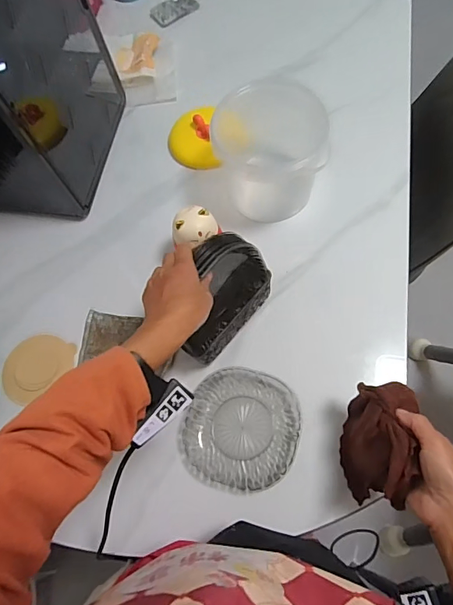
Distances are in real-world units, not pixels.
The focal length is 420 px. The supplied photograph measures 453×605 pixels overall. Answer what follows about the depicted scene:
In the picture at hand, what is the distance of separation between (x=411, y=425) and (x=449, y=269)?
159.6 cm

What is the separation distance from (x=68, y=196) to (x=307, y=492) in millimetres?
552

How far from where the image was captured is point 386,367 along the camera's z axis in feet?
1.915

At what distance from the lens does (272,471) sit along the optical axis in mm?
542

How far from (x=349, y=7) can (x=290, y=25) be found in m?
0.128

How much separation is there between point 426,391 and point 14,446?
1.292 metres

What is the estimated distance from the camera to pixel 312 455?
551mm

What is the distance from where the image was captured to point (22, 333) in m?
0.665

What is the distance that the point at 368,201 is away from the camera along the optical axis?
694mm

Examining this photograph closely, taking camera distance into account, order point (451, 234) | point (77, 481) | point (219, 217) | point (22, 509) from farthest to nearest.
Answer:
point (451, 234)
point (219, 217)
point (77, 481)
point (22, 509)

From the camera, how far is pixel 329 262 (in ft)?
2.130

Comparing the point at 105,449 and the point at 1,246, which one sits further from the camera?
the point at 1,246

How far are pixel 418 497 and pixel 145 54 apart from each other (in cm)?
85.0

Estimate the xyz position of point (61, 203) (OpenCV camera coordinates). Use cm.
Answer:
(-26.3, -15.8, 68.8)

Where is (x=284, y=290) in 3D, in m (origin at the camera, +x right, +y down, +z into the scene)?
(0.088, -0.018, 0.640)

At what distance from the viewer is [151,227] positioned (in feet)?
2.401

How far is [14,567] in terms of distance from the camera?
28.4cm

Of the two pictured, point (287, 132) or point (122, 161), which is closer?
point (287, 132)

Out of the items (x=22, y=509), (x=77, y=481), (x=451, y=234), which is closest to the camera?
(x=22, y=509)

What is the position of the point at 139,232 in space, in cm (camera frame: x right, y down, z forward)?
(-14.8, -12.0, 73.2)

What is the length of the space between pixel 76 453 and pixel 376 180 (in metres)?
0.620

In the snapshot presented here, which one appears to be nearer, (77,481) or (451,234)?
(77,481)

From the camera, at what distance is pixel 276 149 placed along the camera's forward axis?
0.624 m
